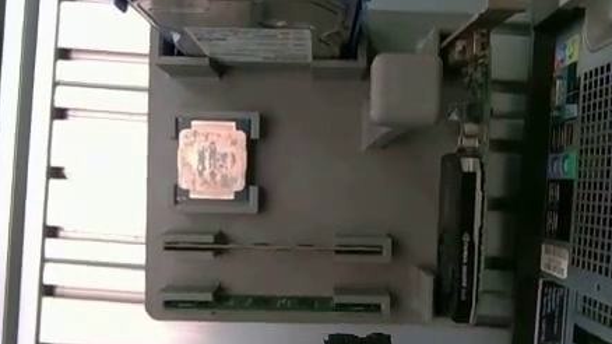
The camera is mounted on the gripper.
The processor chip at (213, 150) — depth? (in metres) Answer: Approximately 0.348 metres.
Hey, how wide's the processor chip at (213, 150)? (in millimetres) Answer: Approximately 43 millimetres.
